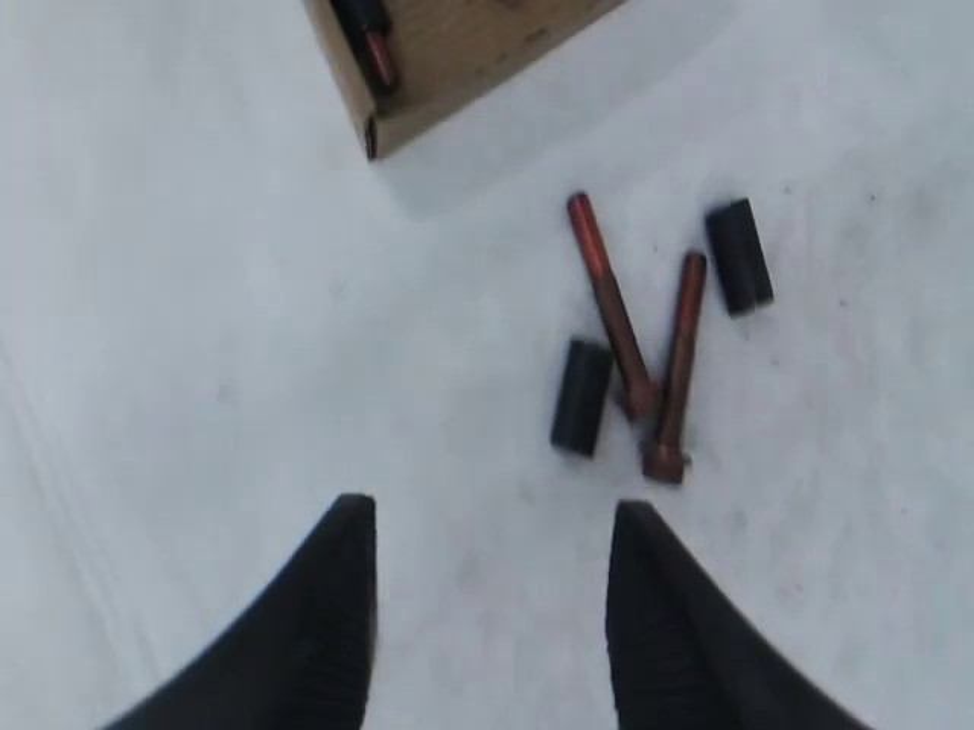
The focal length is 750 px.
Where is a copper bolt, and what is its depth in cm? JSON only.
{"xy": [641, 388], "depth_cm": 26.8}
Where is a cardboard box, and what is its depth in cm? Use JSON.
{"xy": [454, 46], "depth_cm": 26.7}
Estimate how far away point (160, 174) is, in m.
0.258
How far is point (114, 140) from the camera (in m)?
0.256
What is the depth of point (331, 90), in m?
0.267
